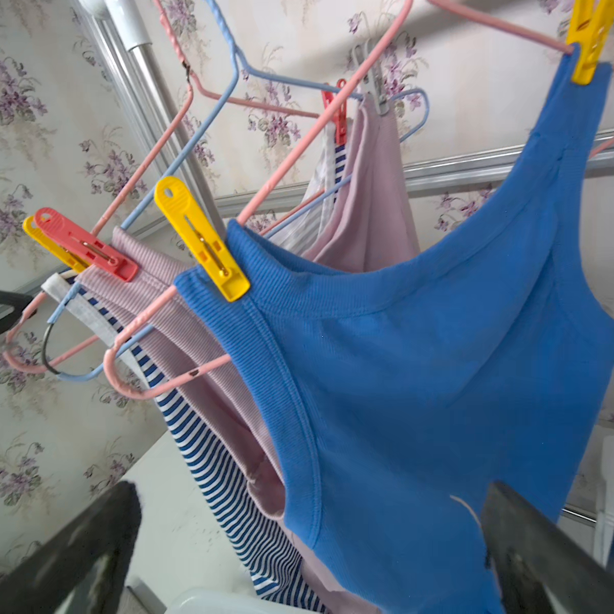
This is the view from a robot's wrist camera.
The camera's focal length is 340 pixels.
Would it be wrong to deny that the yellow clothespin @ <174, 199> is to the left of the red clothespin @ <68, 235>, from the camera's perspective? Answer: No.
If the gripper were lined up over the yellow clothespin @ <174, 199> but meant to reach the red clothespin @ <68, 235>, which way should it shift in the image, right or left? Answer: Left.
